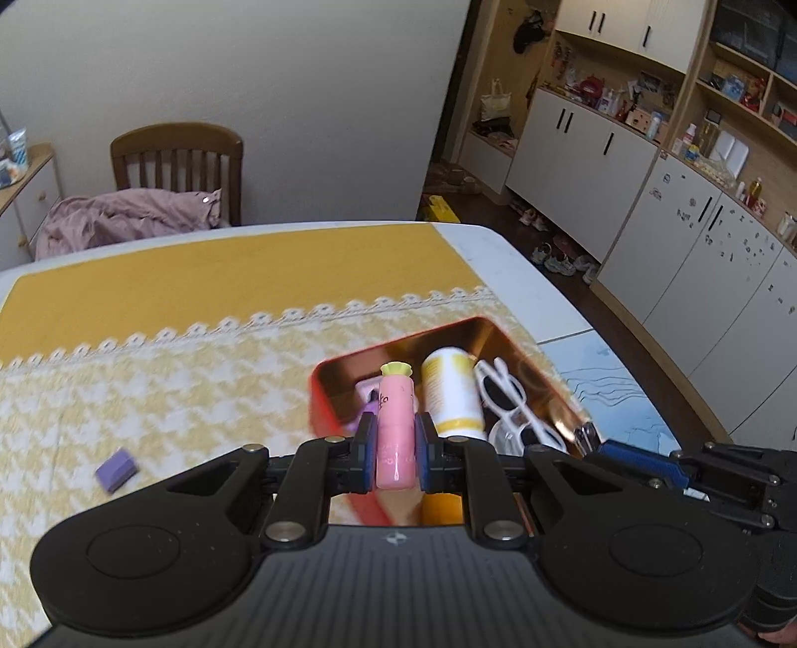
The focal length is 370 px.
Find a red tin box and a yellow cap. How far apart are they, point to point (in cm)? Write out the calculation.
Red tin box: at (319, 394), depth ≈ 25.6 cm
Yellow cap: at (396, 369), depth ≈ 17.3 cm
Offset across the image ≈ 6.0 cm
Depth offset = 25.6 − 17.3 = 8.3 cm
Straight-line distance = √(offset across the image² + depth offset²) = √(6.0² + 8.3²) = 10.2 cm
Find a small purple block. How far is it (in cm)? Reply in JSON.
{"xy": [117, 470], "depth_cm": 21.6}
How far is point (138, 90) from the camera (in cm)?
67.7
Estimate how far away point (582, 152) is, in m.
1.832
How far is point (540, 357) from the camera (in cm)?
41.8
